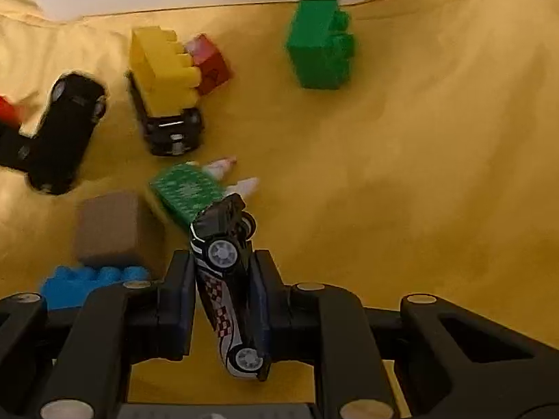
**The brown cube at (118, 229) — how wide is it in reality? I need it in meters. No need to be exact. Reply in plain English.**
0.04 metres wide.

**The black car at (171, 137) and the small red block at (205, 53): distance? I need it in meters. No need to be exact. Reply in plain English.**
Around 0.05 metres.

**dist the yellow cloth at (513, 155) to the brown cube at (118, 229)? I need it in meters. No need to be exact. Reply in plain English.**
Straight line: 0.16 metres.

